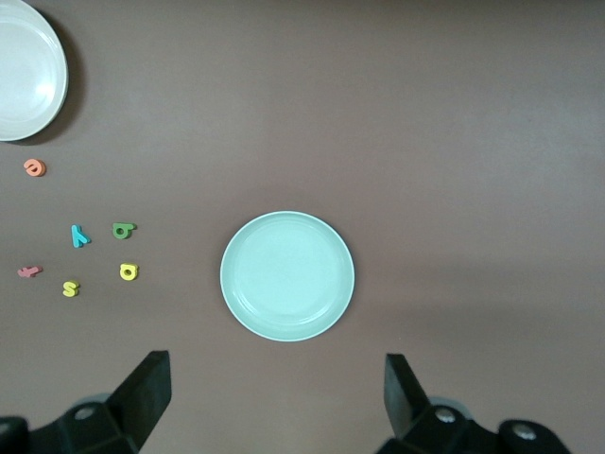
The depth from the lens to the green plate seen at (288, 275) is 560mm.
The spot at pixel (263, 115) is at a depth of 533mm.
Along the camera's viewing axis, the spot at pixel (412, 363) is 577mm out.
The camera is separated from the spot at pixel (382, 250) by 554mm.
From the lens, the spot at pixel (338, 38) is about 515mm away.
